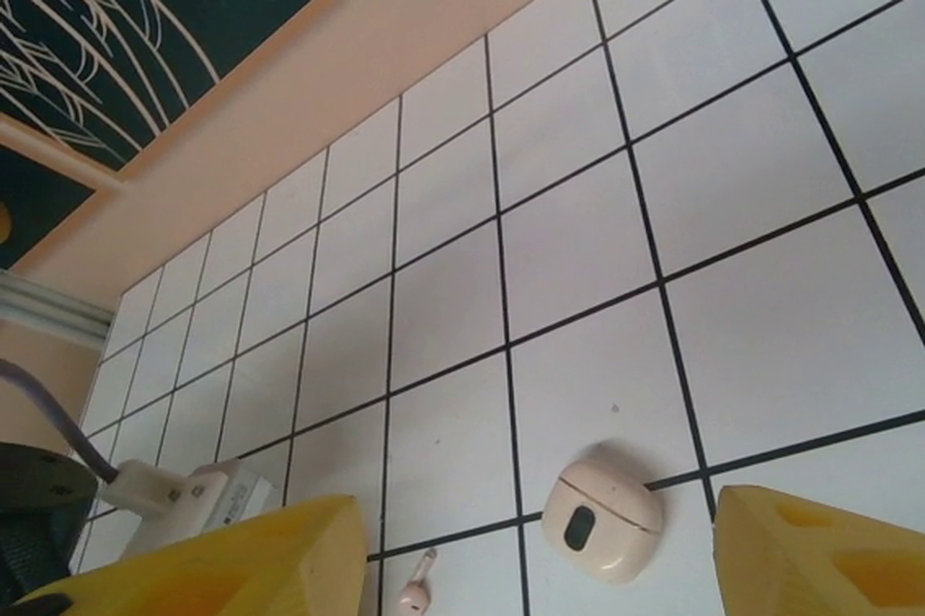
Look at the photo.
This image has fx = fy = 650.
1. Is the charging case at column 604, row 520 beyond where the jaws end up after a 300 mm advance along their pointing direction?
No.
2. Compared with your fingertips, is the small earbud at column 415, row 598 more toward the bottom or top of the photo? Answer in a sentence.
The small earbud at column 415, row 598 is nearer the bottom of the photo than the fingertips.
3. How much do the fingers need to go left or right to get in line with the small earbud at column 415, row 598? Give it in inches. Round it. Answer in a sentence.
With respect to the gripper tips, the lateral displacement of the small earbud at column 415, row 598 is 2 in left.
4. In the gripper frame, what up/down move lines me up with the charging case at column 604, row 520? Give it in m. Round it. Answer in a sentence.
In the end effector's frame, the vertical correction needed to align with the charging case at column 604, row 520 is 0.14 m down.
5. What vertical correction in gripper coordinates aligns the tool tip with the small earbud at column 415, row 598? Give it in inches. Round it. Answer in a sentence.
In gripper coordinates, the vertical correction needed to align with the small earbud at column 415, row 598 is 9 in down.
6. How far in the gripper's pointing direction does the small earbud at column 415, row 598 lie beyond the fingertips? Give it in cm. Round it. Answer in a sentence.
The gripper's remaining advance to be level with the small earbud at column 415, row 598 is 16 cm.
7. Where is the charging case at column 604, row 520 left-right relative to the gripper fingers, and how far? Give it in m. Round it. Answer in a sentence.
I need to move sideways to line up with the charging case at column 604, row 520, and the move is 0.03 m right.
